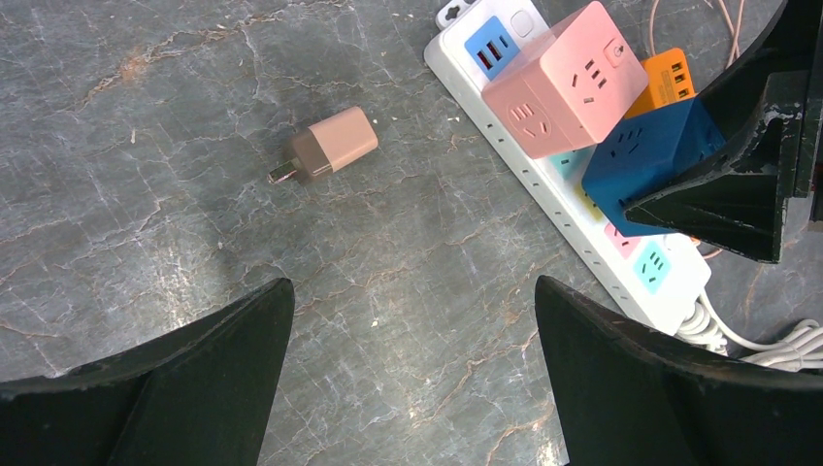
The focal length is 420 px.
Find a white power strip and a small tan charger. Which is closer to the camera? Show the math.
White power strip: at (652, 272), depth ≈ 33.3 cm
Small tan charger: at (338, 140), depth ≈ 22.4 cm
Compare the depths: 22.4 < 33.3
Answer: small tan charger
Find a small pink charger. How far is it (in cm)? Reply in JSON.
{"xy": [573, 82], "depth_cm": 22.3}
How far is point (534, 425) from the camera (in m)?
0.33
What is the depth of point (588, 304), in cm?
11.3
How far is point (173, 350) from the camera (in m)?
0.08
